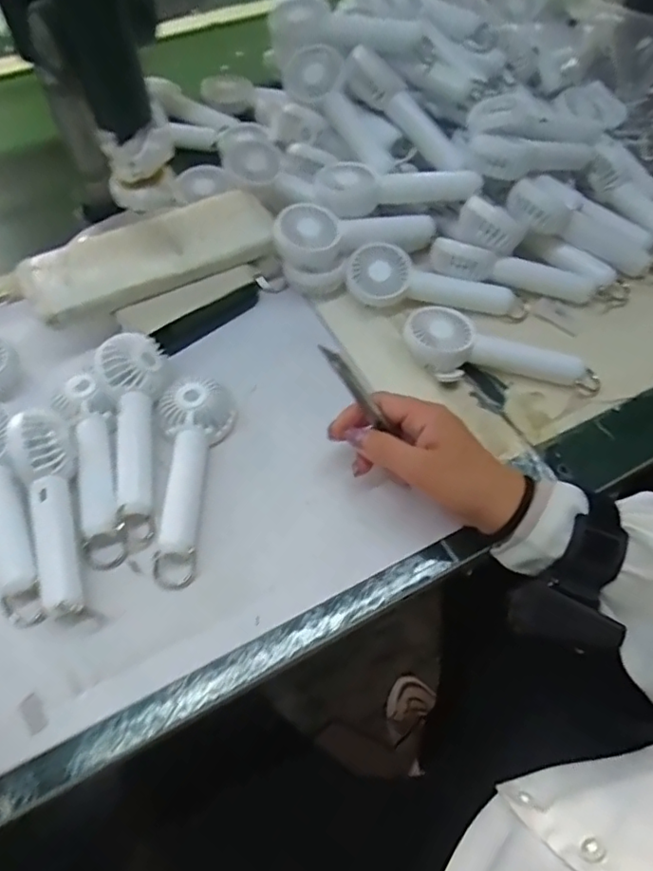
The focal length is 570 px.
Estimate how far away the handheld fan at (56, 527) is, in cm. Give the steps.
Opposite edges: (34, 407), (65, 620)
Actual span ≈ 14.7 cm
Apparent span = √((65 − 34)² + (620 − 407)²) = 215 px
Depth = focal length × actual span ÷ apparent span = 570 × 14.7 ÷ 215 = 39.0 cm
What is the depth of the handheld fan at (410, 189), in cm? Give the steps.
Opposite edges: (313, 190), (480, 190)
Actual span ≈ 15.0 cm
Apparent span = 480 − 313 = 167 px
Depth = focal length × actual span ÷ apparent span = 570 × 15.0 ÷ 167 = 51.2 cm
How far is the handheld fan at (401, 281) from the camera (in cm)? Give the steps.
Opposite edges: (345, 283), (518, 297)
Actual span ≈ 15.4 cm
Apparent span = √((518 − 345)² + (297 − 283)²) = 174 px
Depth = focal length × actual span ÷ apparent span = 570 × 15.4 ÷ 174 = 50.4 cm
